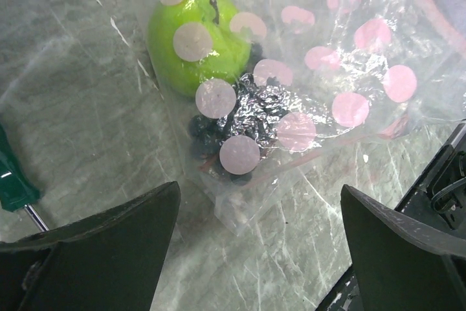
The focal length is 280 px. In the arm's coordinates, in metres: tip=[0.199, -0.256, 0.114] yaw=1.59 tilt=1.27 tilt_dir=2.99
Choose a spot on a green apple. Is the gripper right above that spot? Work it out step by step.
Green apple: at (198, 45)
Spot straight below the gripper: (204, 213)
Offset right in the image ≈ -0.037 m
Offset up in the image ≈ 0.096 m
Image right, in the arm's axes = (cos(yaw), sin(yaw)) = (cos(1.59), sin(1.59)) = (-0.019, 1.000)
Image up, in the arm's axes = (-sin(yaw), cos(yaw)) = (-1.000, -0.019)
Move = offset right · image right + offset up · image up = -0.037 · (-0.019, 1.000) + 0.096 · (-1.000, -0.019) = (-0.095, -0.039) m
Goal = tip + move = (0.199, -0.256) + (-0.095, -0.039) = (0.104, -0.295) m
Length of the move = √((-0.095)² + (-0.039)²) = 0.103 m
Lined up (within 0.02 m)? 0.103 ≥ 0.02, so no
